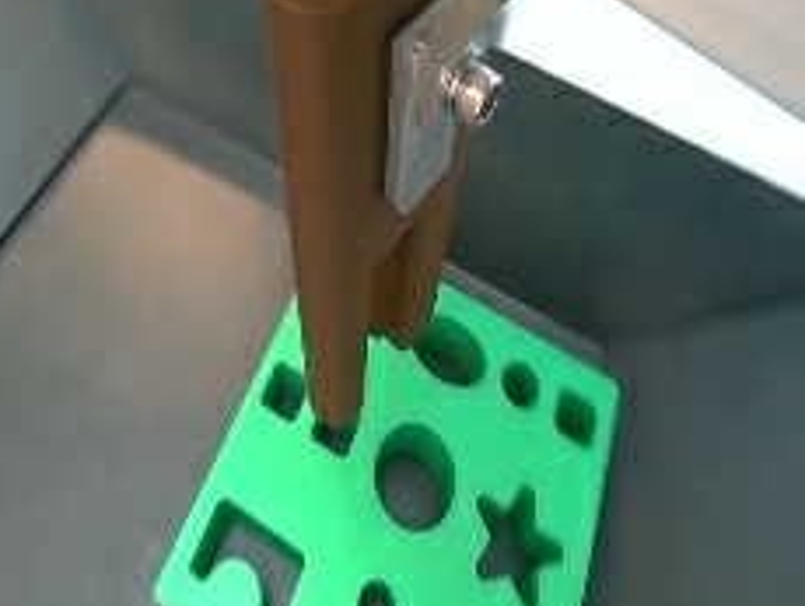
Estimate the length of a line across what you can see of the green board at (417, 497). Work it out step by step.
Actual size ≈ 24.1 cm
Edges: (217, 461), (593, 529)
Size in pixels = sqrt((593 - 217)^2 + (529 - 461)^2) = 382 px
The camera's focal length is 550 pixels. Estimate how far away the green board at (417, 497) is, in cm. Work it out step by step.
Distance from the camera = focal length * actual size / size in pixels = 550 * 24.1 / 382 = 34.7 cm
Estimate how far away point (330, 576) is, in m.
0.326
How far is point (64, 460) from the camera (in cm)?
39.7
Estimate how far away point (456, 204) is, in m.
0.451
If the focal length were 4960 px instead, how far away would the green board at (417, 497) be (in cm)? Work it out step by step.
Distance from the camera = focal length * actual size / size in pixels = 4960 * 24.1 / 382 = 312.9 cm
